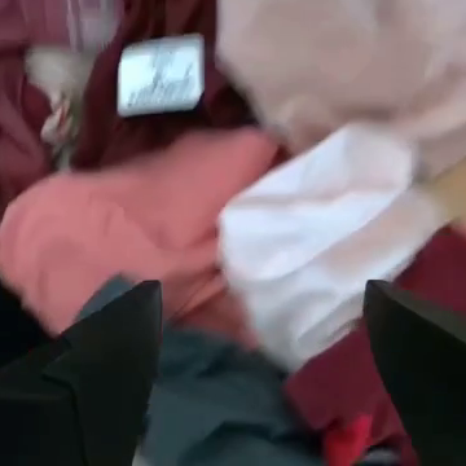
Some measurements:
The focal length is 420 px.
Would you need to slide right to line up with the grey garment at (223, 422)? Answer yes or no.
no
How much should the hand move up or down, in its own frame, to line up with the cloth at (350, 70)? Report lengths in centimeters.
5.9 centimeters up
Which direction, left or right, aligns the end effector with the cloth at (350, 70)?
right
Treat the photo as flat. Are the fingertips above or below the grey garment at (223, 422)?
above
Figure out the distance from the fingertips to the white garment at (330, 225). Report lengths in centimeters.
10.6 centimeters
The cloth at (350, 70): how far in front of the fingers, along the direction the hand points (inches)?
6.7 inches
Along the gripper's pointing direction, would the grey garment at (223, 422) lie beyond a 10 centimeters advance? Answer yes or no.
no
